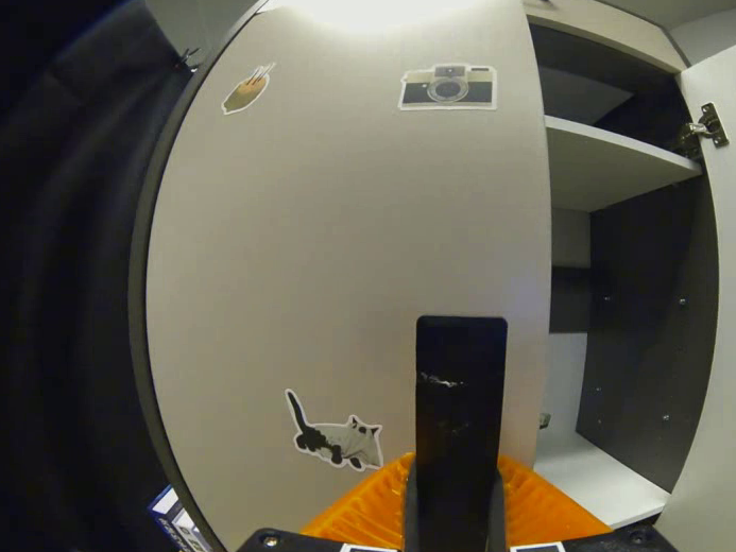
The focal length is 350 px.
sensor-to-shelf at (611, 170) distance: 29.3 cm.
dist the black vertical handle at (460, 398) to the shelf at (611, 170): 35.6 cm.
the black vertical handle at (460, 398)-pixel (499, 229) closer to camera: The black vertical handle at (460, 398).
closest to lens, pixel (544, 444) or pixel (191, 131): Pixel (191, 131).
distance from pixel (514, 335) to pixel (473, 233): 5.5 cm.
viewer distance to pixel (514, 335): 13.2 cm.
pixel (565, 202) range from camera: 43.3 cm.
